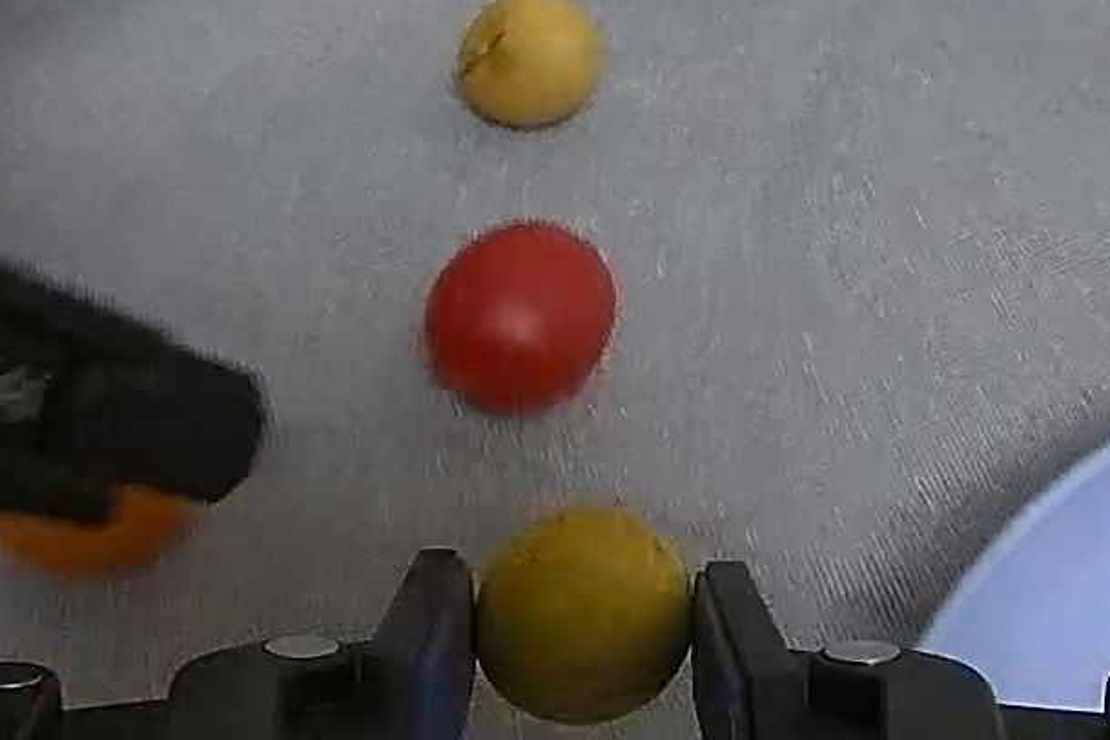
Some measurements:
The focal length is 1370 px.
<question>What's the depth of the small yellow-brown fruit @ column 531, row 55 in this frame (centimetres)? A rough figure will do. Answer in a sentence.</question>
<answer>Its depth is about 26 centimeters.</answer>
<question>To pick up the red fruit @ column 522, row 310, how wide is it across (centimetres)? A rough figure will do. Tell me briefly.</question>
<answer>roughly 3 centimeters</answer>
